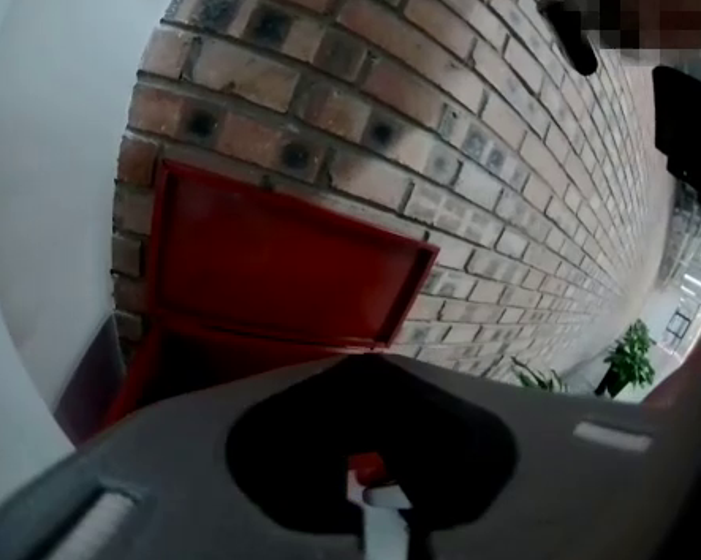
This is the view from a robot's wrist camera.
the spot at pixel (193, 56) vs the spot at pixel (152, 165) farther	the spot at pixel (152, 165)
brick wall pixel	(491, 79)
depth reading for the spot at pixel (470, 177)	331 mm
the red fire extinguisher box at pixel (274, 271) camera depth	297 mm
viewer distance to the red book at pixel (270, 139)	no red book in view
